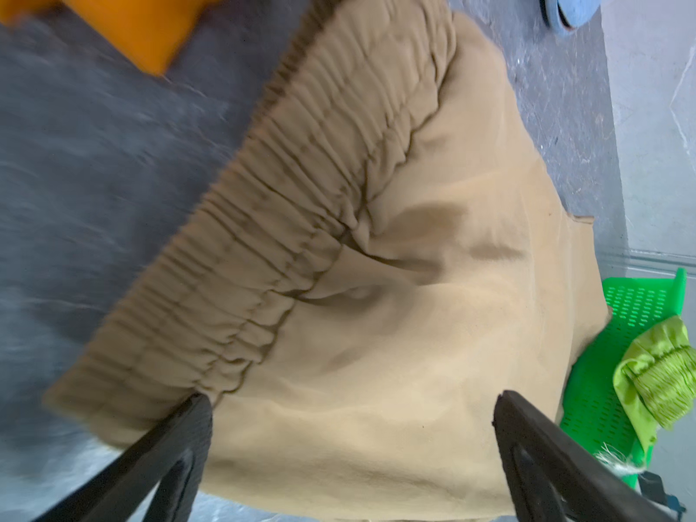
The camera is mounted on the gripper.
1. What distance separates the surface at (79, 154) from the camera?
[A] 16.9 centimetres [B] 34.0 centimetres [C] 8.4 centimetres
[C]
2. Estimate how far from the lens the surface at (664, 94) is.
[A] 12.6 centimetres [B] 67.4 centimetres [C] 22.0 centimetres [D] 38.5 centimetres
[D]
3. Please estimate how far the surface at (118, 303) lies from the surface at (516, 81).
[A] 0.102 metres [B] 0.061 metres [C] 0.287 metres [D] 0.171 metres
[C]
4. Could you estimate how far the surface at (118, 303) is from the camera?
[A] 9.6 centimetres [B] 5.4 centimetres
[A]
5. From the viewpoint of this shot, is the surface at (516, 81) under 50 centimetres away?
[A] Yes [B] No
[A]
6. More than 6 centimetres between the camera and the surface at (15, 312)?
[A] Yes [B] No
[A]
